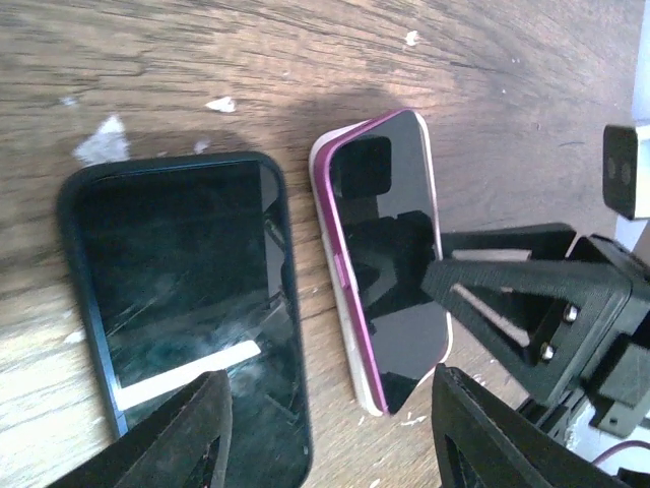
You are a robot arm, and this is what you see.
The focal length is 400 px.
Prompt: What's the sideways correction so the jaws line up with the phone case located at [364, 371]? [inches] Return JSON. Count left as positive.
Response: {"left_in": -0.7}

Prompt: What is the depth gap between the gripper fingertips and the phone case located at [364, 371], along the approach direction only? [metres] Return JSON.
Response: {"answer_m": 0.084}

